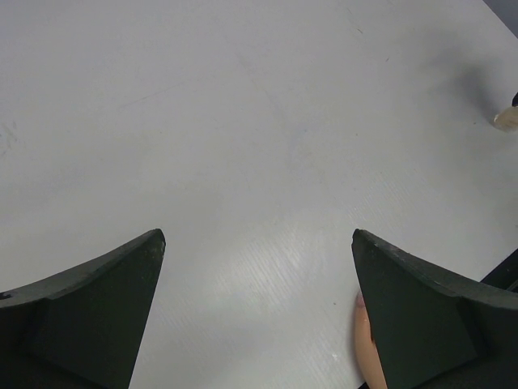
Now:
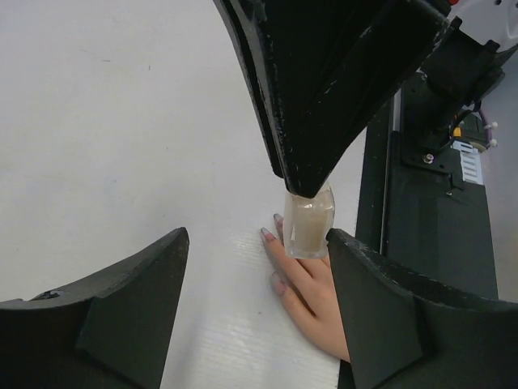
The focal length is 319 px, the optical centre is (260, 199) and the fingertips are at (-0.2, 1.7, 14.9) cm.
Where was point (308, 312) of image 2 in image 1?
[370, 337]
